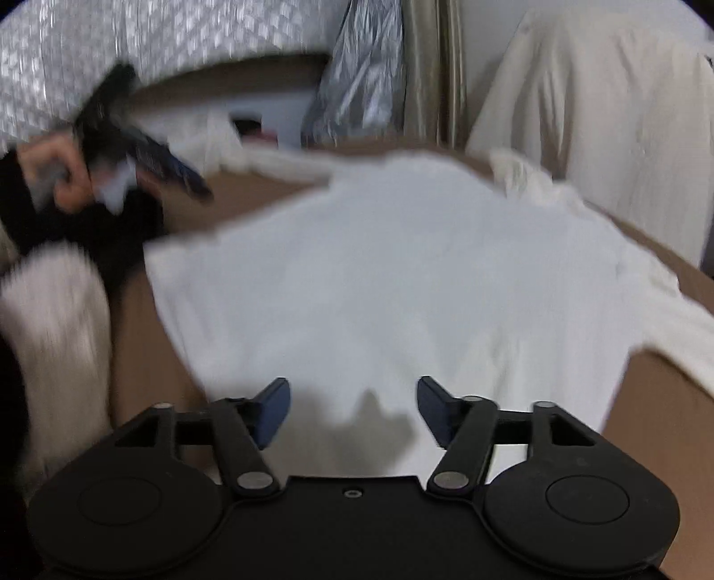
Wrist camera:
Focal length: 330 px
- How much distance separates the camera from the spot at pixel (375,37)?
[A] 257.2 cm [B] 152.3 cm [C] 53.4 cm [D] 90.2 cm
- [D]
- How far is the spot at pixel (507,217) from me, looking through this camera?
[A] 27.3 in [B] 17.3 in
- [B]
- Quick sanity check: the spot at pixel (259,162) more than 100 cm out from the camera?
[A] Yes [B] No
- [B]
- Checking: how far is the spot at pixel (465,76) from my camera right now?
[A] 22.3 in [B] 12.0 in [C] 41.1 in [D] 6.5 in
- [C]
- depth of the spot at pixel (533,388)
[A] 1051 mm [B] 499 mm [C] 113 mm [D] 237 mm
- [D]
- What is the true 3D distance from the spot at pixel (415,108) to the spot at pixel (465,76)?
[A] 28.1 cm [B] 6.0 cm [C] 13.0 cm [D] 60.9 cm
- [A]
